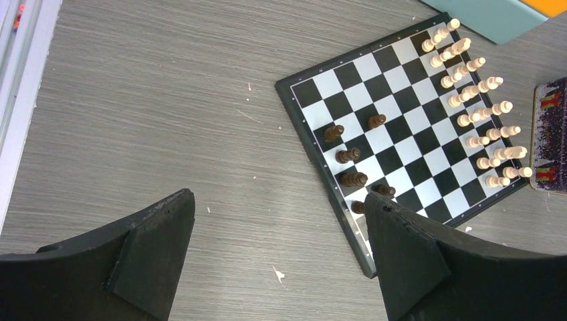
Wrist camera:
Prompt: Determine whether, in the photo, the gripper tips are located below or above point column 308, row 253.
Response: The gripper tips appear above point column 308, row 253 in the photo.

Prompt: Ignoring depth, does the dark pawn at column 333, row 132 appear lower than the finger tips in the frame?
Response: No.

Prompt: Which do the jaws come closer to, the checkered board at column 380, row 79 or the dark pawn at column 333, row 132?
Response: I'd say the dark pawn.

